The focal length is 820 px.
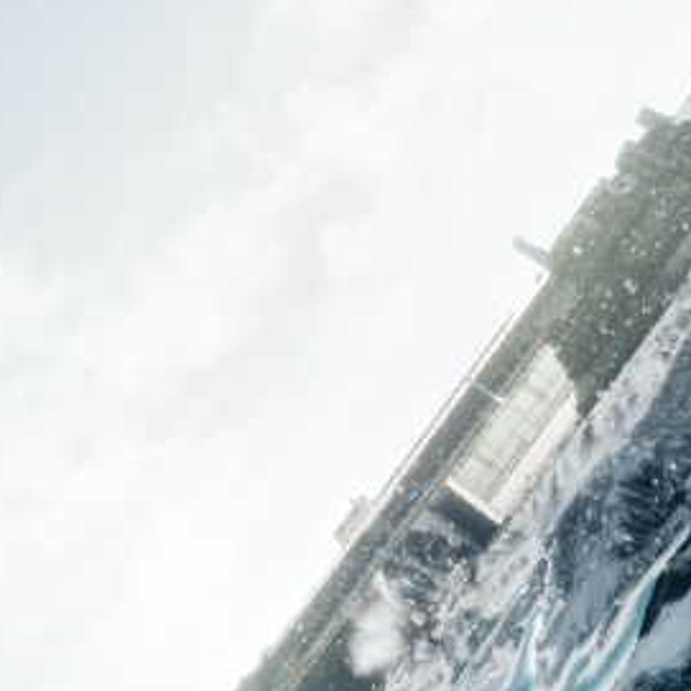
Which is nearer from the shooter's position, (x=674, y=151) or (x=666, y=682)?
(x=666, y=682)

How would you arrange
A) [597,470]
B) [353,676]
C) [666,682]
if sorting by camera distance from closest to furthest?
[666,682] → [597,470] → [353,676]

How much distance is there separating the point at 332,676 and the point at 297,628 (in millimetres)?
3565

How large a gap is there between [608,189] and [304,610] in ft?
77.0

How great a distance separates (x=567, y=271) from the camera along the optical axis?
1478 inches

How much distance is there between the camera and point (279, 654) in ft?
128

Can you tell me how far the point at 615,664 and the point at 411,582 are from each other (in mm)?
28686

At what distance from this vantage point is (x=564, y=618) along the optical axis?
19.9 metres

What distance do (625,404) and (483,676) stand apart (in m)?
10.9

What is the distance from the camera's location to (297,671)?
36866 mm

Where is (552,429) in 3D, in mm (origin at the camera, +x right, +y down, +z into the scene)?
(8178, 3122, 35125)

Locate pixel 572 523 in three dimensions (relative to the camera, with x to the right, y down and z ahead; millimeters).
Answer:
(5162, 3988, 20519)

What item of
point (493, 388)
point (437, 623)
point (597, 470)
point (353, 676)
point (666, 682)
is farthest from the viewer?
point (493, 388)

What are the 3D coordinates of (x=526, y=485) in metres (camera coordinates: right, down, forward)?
(7.12, 5.39, 35.20)

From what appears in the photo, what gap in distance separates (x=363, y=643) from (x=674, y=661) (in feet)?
86.2

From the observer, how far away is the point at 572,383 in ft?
115

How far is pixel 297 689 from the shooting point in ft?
119

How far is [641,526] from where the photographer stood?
17.8m

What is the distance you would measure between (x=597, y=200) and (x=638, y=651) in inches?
1068

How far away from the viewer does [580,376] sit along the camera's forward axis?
115ft

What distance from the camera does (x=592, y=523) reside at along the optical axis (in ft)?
64.7

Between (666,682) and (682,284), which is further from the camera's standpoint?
(682,284)
